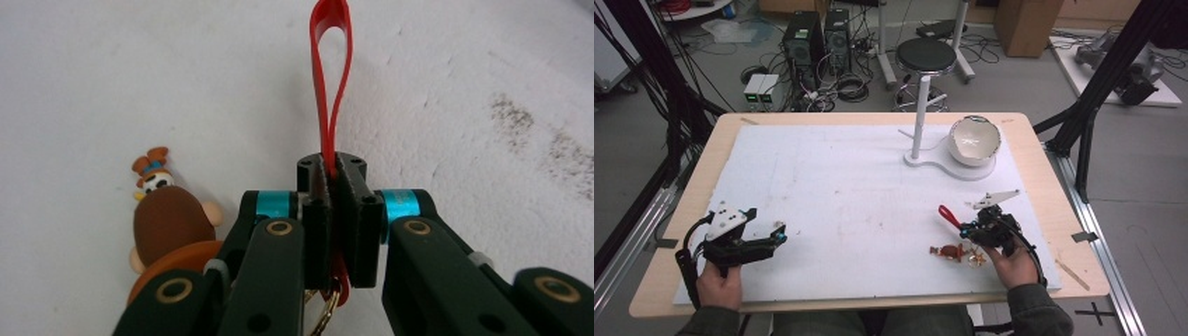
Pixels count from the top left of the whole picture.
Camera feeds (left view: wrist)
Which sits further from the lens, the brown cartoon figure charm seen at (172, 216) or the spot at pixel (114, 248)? The spot at pixel (114, 248) sits farther back.
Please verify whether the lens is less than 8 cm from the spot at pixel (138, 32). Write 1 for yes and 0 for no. 0
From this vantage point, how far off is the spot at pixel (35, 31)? It's about 16.9 cm away.
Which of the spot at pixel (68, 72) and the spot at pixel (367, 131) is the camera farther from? The spot at pixel (68, 72) is further.
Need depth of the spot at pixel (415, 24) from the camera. 15.3 cm.
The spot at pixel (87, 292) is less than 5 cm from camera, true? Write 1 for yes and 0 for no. 0
